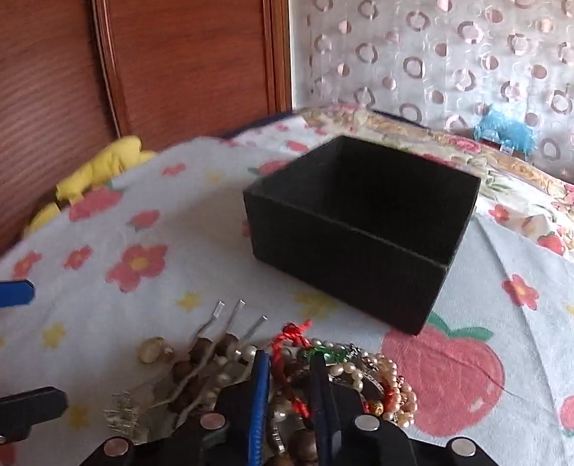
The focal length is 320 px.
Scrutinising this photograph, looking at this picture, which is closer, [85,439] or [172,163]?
[85,439]

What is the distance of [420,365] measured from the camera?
151mm

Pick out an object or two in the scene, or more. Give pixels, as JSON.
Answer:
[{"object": "box", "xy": [362, 225]}]

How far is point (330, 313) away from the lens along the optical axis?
18.4 cm

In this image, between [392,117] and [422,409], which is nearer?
[422,409]

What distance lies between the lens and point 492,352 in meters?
0.151

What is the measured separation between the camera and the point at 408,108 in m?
1.849

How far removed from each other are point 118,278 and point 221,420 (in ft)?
0.614

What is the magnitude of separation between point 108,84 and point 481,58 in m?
1.863

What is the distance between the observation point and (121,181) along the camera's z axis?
0.362 m

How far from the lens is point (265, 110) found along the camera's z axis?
4.262 feet

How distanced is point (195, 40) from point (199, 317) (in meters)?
1.005

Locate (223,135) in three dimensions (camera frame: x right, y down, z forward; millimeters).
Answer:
(-228, -365, 1105)

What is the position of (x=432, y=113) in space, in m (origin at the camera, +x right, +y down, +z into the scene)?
(0.911, -0.798, 1.765)

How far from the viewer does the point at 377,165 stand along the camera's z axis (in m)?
0.256

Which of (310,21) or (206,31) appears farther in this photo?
(310,21)

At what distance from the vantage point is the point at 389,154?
0.246 metres

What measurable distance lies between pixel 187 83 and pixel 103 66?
0.312 m
